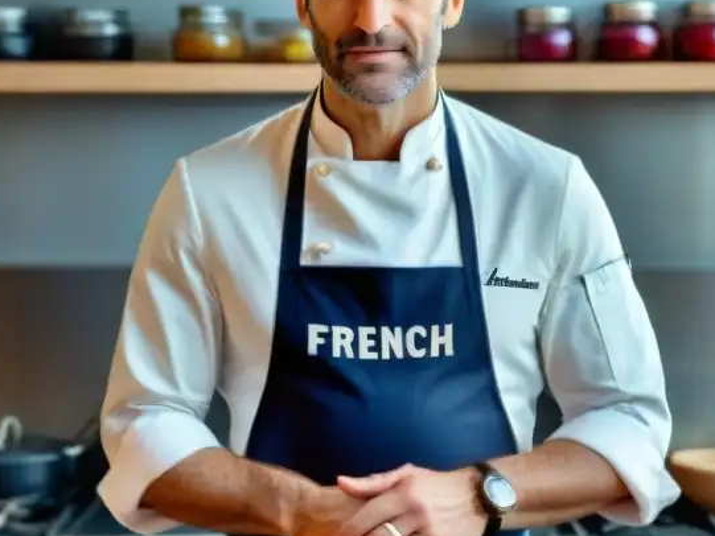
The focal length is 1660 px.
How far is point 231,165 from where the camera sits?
7.06 ft

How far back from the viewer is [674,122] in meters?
3.67

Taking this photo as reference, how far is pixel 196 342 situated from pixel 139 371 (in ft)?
0.32

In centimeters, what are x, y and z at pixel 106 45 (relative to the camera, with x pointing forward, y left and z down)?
(344, 51, -46)

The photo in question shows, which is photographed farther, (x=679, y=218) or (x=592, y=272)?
(x=679, y=218)

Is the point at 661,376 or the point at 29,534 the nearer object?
the point at 661,376

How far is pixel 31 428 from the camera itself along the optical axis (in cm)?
368

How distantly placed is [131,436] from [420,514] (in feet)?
1.27

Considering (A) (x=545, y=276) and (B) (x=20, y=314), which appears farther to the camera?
(B) (x=20, y=314)

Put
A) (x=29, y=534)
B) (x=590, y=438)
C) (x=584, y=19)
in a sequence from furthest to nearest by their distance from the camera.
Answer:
(x=584, y=19) > (x=29, y=534) > (x=590, y=438)

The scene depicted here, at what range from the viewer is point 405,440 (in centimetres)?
210

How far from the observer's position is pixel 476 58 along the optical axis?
3671 mm

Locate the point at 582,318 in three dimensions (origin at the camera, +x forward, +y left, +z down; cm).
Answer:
(210, -29, 6)

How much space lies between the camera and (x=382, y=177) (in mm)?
2114

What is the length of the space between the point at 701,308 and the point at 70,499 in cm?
140

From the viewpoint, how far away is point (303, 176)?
7.03 feet

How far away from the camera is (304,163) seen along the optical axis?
215 cm

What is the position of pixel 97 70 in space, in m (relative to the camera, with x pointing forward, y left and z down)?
(3.36, 0.52, -0.40)

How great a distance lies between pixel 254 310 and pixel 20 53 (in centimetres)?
156

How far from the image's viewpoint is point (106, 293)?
12.0ft

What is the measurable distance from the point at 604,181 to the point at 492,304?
64.2 inches

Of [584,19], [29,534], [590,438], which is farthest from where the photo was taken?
[584,19]

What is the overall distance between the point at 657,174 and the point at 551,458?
1837mm
